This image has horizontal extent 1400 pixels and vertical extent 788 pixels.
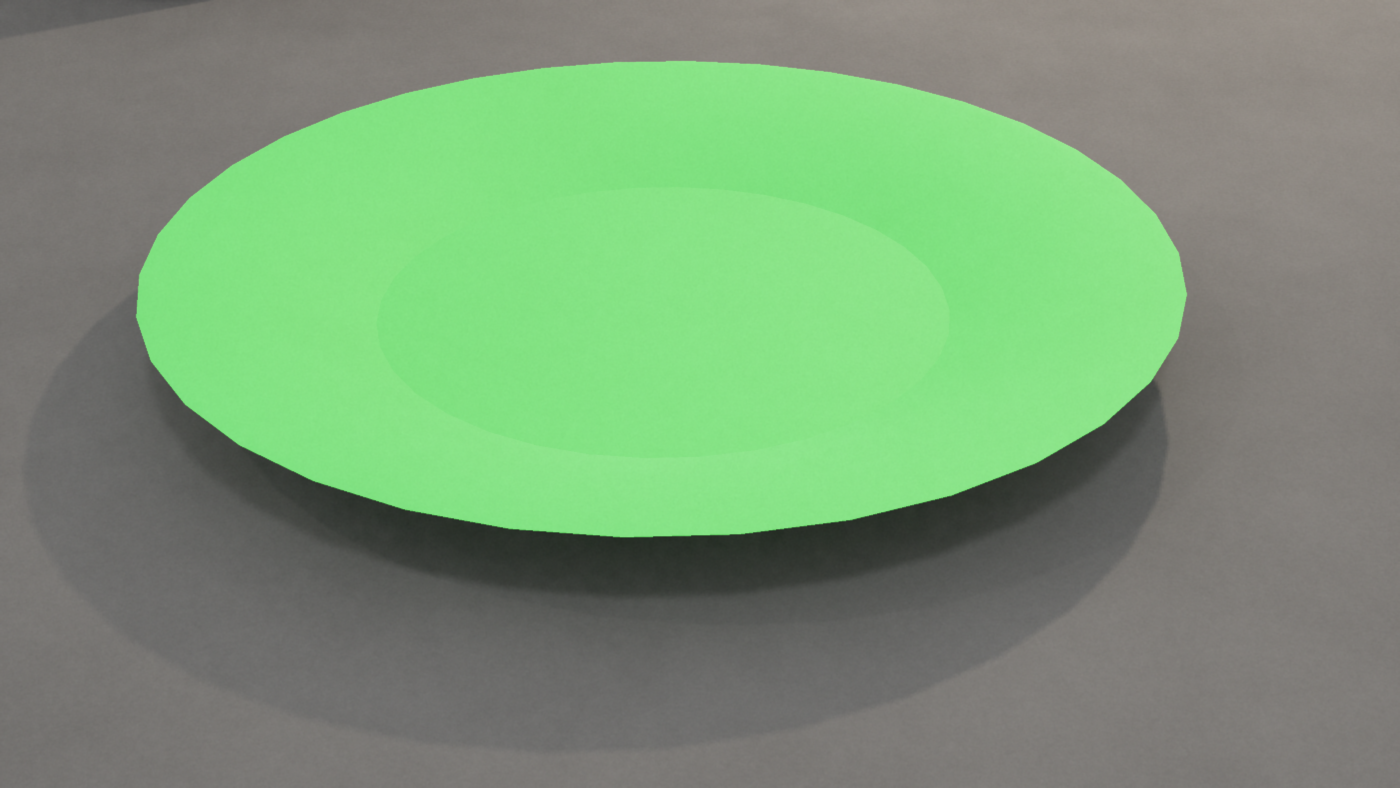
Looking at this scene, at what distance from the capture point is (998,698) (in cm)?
25.7

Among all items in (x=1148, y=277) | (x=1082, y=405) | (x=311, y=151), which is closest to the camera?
(x=1082, y=405)

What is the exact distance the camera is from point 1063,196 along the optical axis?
36.4 cm

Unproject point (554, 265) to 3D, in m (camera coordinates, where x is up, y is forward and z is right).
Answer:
(0.024, 0.361, -0.028)

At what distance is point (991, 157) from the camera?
0.38 metres

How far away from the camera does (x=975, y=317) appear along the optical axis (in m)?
0.34

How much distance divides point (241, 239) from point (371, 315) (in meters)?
0.03

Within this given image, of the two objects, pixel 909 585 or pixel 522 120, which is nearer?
pixel 909 585

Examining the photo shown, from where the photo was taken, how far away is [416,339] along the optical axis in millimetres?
336

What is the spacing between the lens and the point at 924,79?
1.493ft

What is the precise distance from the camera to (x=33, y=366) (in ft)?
1.10

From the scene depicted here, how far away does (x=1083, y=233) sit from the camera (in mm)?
351

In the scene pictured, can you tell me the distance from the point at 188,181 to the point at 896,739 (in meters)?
0.22

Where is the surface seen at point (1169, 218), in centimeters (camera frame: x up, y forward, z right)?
(3.6, 38.8, 9.6)

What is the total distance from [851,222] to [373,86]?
0.14m

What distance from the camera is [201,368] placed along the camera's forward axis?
0.30 meters

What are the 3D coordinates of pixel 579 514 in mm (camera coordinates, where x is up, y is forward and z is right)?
(-17, 268, -17)

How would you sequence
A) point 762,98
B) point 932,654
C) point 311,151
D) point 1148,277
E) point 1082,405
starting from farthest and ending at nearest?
point 762,98, point 311,151, point 1148,277, point 1082,405, point 932,654

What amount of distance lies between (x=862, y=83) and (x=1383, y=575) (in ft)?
0.56

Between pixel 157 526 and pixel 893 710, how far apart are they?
0.12m

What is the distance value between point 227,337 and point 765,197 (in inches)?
4.74

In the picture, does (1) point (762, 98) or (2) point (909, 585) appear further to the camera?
(1) point (762, 98)

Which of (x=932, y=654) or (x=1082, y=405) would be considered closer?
(x=932, y=654)
